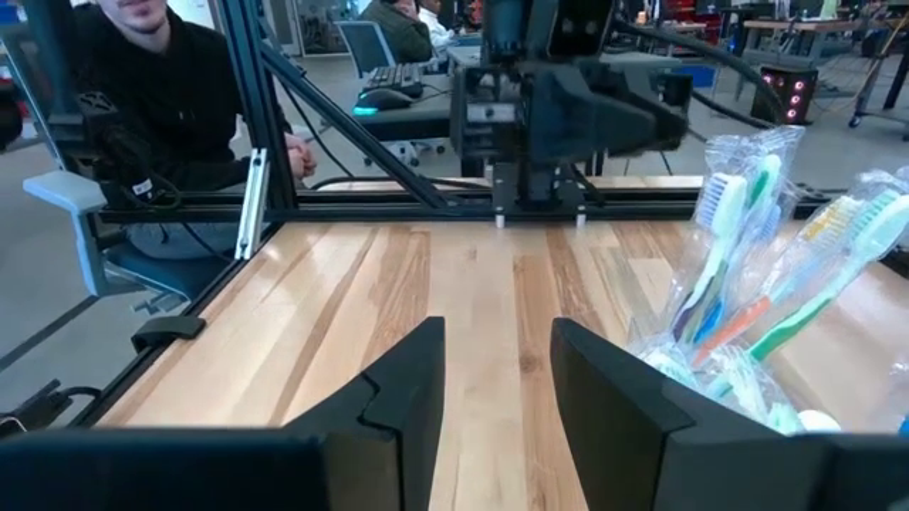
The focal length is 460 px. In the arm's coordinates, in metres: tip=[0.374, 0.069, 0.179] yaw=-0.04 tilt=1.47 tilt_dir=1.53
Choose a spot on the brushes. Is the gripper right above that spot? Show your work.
Brushes: at (722, 209)
Going straight down, the gripper lands: below the picture
Offset right in the picture: about 0.133 m
Offset up in the picture: about 0.144 m
Picture right, in the arm's axes = (cos(yaw), sin(yaw)) = (cos(-0.04), sin(-0.04)) = (0.999, -0.040)
Picture up, in the arm's axes = (-sin(yaw), cos(yaw)) = (0.040, 0.999)
Move = offset right * picture right + offset up * picture up = 0.133 * (0.999, -0.040) + 0.144 * (0.040, 0.999) = (0.139, 0.139) m
New position = tip + move = (0.374, 0.069) + (0.139, 0.139) = (0.513, 0.208) m
Distance to move = sqrt(0.139^2 + 0.139^2) = 0.197 m
Lined up (within 0.02 m)? 0.197 >= 0.02, so no
